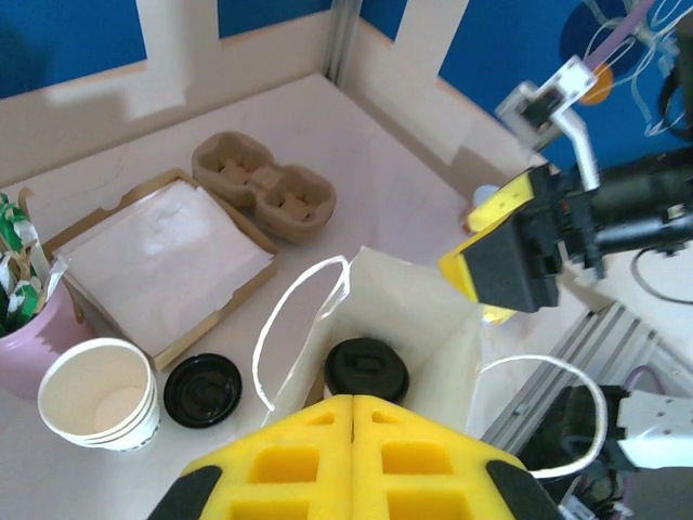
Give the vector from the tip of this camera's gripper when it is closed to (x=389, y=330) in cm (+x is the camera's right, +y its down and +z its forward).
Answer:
(4.3, 4.1, 35.7)

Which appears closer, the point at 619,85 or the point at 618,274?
the point at 619,85

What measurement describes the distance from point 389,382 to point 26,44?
58.8 cm

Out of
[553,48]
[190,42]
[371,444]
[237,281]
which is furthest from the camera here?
[190,42]

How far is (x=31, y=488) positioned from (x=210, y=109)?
634mm

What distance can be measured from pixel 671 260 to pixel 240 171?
677 millimetres

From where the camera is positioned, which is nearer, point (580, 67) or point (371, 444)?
point (371, 444)

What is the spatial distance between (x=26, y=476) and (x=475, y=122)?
0.806 meters

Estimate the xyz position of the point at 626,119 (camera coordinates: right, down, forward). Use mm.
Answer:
(395, -198, 596)

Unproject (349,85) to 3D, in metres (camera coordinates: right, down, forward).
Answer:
(0.004, -0.387, 0.943)

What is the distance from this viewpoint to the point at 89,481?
0.447 meters

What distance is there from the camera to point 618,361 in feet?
2.187

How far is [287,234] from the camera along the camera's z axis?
0.612 m

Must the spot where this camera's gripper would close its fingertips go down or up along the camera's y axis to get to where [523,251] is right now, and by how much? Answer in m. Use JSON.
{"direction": "up", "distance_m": 0.039}

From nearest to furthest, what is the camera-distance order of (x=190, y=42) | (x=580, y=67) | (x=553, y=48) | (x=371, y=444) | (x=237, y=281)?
(x=371, y=444) < (x=580, y=67) < (x=237, y=281) < (x=553, y=48) < (x=190, y=42)

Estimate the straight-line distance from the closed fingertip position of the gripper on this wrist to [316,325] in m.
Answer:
0.227

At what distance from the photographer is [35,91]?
559 mm

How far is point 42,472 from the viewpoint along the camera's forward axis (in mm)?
443

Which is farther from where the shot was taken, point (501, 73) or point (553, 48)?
point (501, 73)

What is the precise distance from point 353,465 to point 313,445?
11mm

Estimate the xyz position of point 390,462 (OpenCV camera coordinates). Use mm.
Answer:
(7, 34, 72)

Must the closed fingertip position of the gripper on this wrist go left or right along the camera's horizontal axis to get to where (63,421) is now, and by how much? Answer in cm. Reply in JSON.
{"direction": "left", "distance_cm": 25.1}

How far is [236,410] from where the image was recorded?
516 mm

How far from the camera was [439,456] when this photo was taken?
7.0 cm

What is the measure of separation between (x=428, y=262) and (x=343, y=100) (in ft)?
1.339

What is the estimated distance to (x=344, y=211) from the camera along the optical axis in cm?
72.0

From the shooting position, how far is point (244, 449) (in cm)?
6.9
